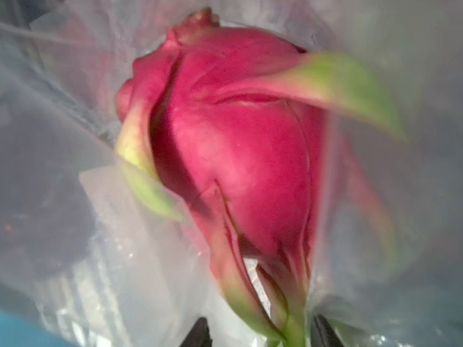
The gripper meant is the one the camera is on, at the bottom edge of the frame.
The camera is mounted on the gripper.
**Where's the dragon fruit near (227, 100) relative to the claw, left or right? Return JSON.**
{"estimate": "left"}

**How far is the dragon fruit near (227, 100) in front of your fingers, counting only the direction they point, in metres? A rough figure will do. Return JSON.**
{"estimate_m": 0.02}

